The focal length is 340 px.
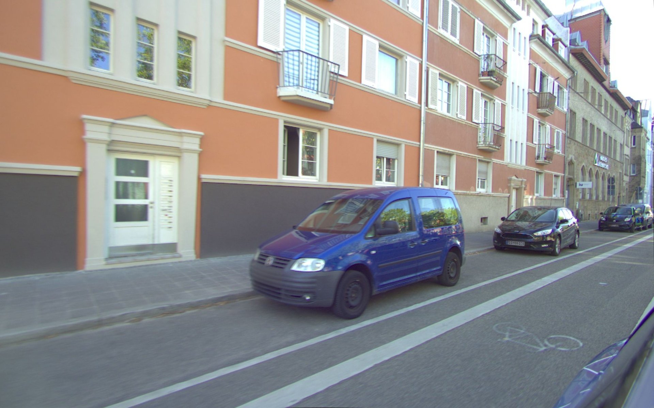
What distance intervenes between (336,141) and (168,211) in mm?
5086

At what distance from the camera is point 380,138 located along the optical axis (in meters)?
11.7

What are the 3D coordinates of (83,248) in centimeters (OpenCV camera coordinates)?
(-440, 85, 621)

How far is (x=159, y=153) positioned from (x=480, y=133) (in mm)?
15751

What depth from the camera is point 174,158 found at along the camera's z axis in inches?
291

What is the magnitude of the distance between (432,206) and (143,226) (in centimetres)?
583

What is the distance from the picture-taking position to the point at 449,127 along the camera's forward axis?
14.4 metres

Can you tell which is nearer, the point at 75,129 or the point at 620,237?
the point at 75,129

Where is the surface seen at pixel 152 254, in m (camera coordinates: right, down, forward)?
(-3.55, 1.09, 7.04)

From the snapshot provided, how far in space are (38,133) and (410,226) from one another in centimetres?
644

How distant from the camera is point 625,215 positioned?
20204 millimetres

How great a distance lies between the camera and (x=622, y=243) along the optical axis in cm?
1310

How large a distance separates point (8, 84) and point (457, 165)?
14.5 metres

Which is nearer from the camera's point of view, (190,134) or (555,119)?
(190,134)

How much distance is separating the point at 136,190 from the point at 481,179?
15.4 meters

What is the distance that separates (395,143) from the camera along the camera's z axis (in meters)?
12.3

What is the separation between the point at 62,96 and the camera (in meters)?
5.96

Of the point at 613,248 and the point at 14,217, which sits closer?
the point at 14,217

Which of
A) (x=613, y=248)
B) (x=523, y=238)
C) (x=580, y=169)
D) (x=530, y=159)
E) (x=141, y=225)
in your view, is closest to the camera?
(x=141, y=225)

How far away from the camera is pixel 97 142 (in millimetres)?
6206

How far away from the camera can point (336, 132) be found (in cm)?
1019

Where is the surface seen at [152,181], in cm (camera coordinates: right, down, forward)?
(-360, -37, 712)

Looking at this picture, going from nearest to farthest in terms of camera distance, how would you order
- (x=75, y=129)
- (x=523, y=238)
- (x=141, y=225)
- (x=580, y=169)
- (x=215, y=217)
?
(x=75, y=129)
(x=141, y=225)
(x=215, y=217)
(x=523, y=238)
(x=580, y=169)
